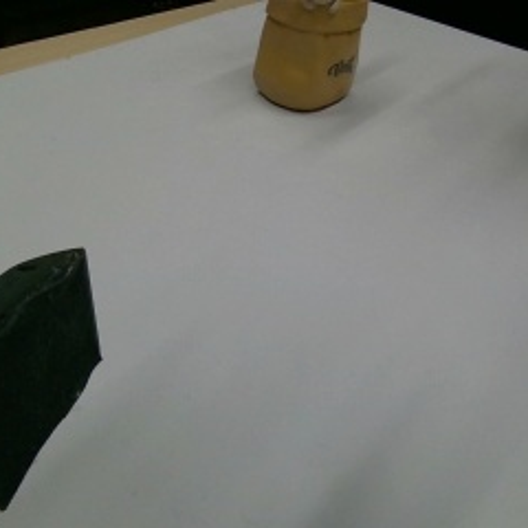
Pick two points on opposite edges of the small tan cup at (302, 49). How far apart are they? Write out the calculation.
Physical size ~ 7.3 cm
Opposite edges: (260, 41), (355, 60)
Size in pixels = sqrt((355 - 260)**2 + (60 - 41)**2) = 97 px
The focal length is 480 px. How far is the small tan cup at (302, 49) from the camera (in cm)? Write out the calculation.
Depth = focal length * physical size / size in pixels = 480 * 7.3 / 97 = 36.1 cm
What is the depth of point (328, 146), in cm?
33.7
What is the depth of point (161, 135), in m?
0.32
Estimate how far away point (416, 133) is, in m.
0.37
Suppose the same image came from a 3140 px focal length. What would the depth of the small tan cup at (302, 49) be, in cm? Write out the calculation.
Depth = focal length * physical size / size in pixels = 3140 * 7.3 / 97 = 236.3 cm
